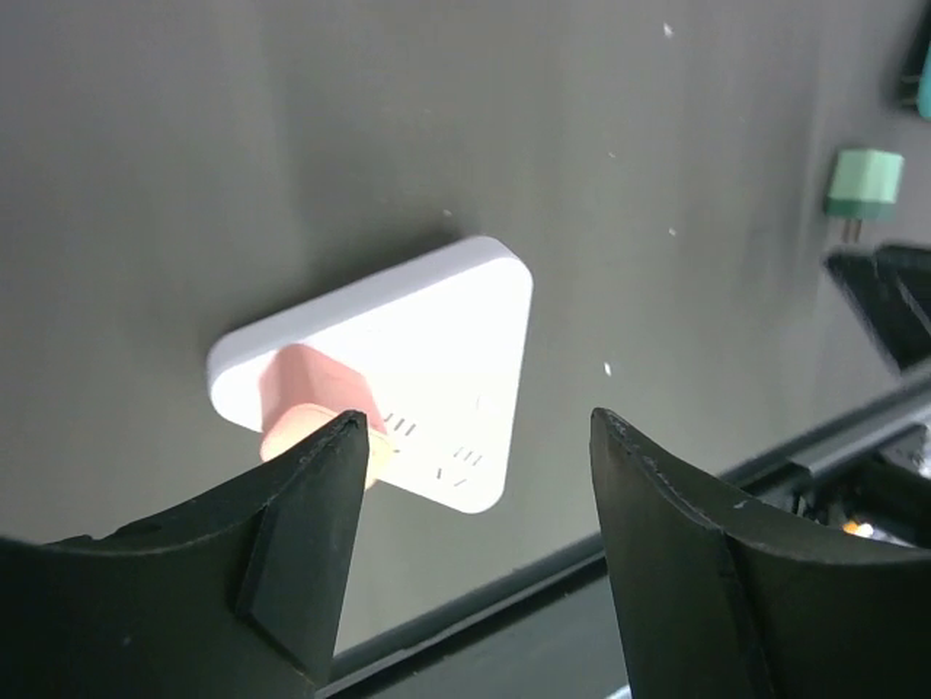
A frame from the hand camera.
In which direction, left or right, would the pink plug need to slide to be horizontally centred in this wrist-camera image?
Right.
Is the white socket left of the claw?
Yes.
Does the gripper overshoot the pink plug with its fingertips when it advances 5 cm in its pointing direction?
Yes.
